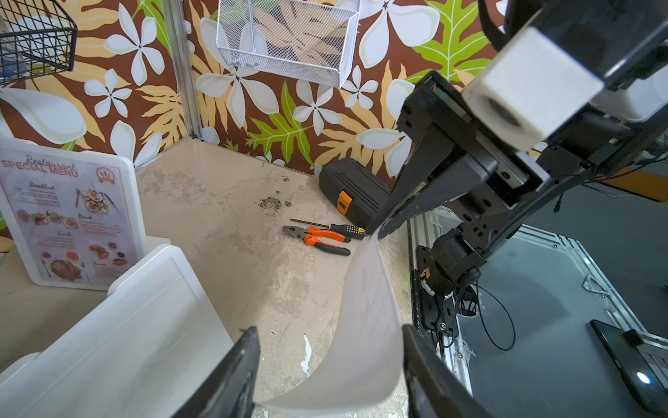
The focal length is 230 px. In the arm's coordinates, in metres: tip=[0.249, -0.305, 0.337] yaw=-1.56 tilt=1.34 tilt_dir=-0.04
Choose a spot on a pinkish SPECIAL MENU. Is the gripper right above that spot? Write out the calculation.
Pinkish SPECIAL MENU: pixel (66, 199)
Where the gripper would land: (315, 378)
Error right in the image: about -0.332 m
Error up in the image: about 0.208 m
Image right, in the arm's axes = (cos(yaw), sin(yaw)) = (cos(-1.56), sin(-1.56)) = (0.011, -1.000)
Image up, in the arm's axes = (-sin(yaw), cos(yaw)) = (1.000, 0.011)
Move = error right * image right + error up * image up = -0.332 * (0.011, -1.000) + 0.208 * (1.000, 0.011) = (0.204, 0.334) m
New position = tip + move = (0.249, -0.305) + (0.204, 0.334) = (0.453, 0.029) m
Length of the move = sqrt(0.204^2 + 0.334^2) = 0.391 m
Lined up (within 0.02 m)? 0.391 >= 0.02, so no
